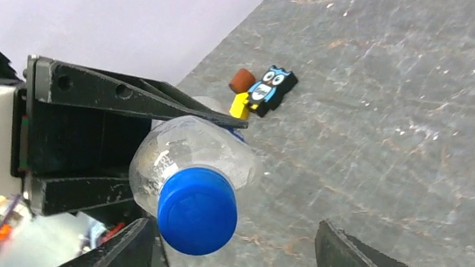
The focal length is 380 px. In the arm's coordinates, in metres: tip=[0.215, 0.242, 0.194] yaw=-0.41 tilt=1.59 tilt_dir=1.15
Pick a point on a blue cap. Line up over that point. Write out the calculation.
Blue cap: at (197, 203)
Going straight down, the gripper lands at: (233, 224)
Error right in the picture ≈ 0.000 m
Error up in the picture ≈ -0.003 m
Picture right, in the arm's axes = (cos(yaw), sin(yaw)) = (cos(-0.41), sin(-0.41)) = (0.917, -0.399)
Picture up, in the arm's axes = (-sin(yaw), cos(yaw)) = (0.399, 0.917)
Move = error right · picture right + error up · picture up = 0.000 · (0.917, -0.399) + (-0.003) · (0.399, 0.917) = (-0.001, -0.003) m
Target = tip + move = (0.215, 0.242) + (-0.001, -0.003) = (0.214, 0.239) m
Length of the move = √((-0.001)² + (-0.003)²) = 0.003 m
Already lined up (within 0.02 m)? 0.003 < 0.02, so yes
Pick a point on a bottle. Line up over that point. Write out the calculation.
Bottle: at (194, 174)
Going straight down, the gripper lands at: (233, 224)
Error right in the picture ≈ 0.001 m
Error up in the picture ≈ 0.007 m
Picture right, in the arm's axes = (cos(yaw), sin(yaw)) = (cos(-0.41), sin(-0.41)) = (0.917, -0.399)
Picture up, in the arm's axes = (-sin(yaw), cos(yaw)) = (0.399, 0.917)
Move = error right · picture right + error up · picture up = 0.001 · (0.917, -0.399) + 0.007 · (0.399, 0.917) = (0.004, 0.006) m
Target = tip + move = (0.215, 0.242) + (0.004, 0.006) = (0.219, 0.248) m
Length of the move = √(0.004² + 0.006²) = 0.007 m
Already lined up (within 0.02 m)? 0.007 < 0.02, so yes
